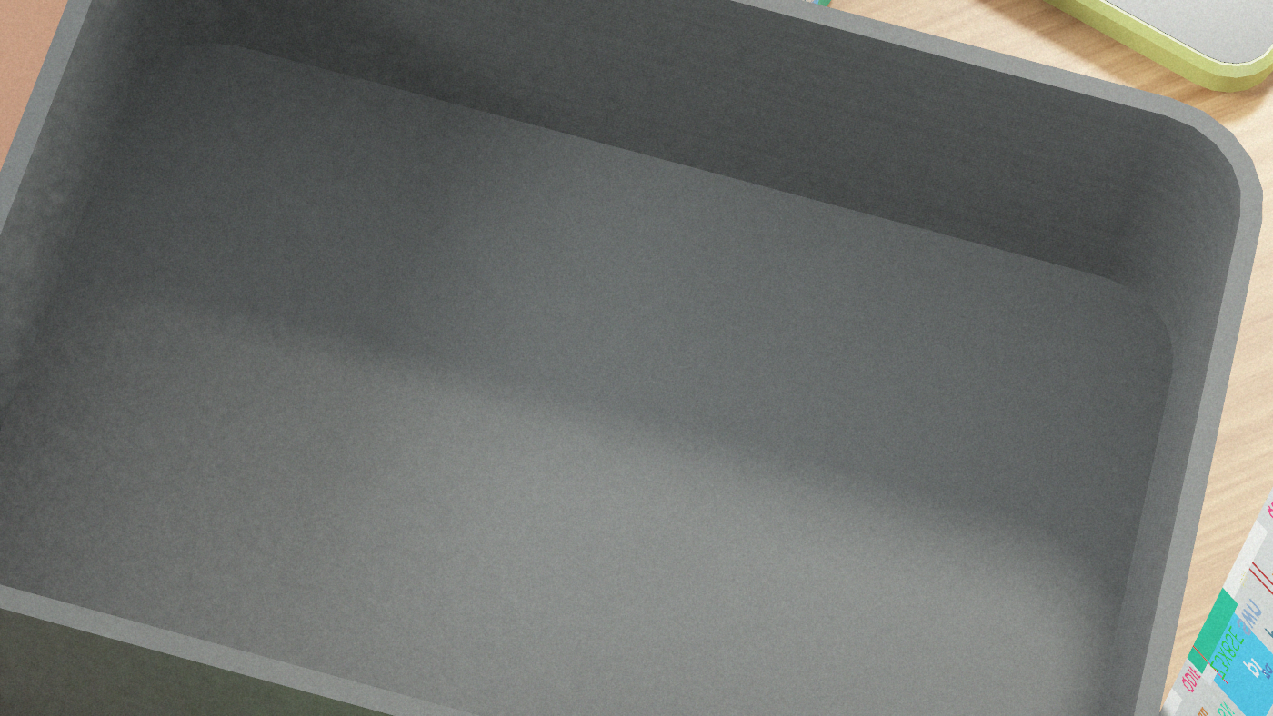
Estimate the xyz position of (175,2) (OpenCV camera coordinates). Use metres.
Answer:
(-0.080, -0.062, 0.718)

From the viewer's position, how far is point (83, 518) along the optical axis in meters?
0.69

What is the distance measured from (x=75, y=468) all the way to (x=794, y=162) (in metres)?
0.14

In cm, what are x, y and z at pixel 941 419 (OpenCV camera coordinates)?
(5.3, 1.1, 70.9)

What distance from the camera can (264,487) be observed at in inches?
27.21

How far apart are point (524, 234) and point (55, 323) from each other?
0.271 feet

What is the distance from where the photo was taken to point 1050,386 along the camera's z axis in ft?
2.34

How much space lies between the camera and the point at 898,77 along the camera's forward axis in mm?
689

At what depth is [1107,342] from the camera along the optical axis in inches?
28.34

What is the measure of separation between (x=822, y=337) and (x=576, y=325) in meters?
0.04

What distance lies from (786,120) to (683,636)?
9.2cm

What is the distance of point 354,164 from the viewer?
72.3 centimetres

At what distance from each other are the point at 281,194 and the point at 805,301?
93 mm

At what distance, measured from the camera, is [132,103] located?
725mm

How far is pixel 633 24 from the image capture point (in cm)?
69.6

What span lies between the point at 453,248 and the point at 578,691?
0.284 feet

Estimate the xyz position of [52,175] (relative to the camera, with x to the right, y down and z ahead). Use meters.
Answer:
(-0.096, -0.030, 0.677)

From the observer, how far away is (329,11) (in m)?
0.72
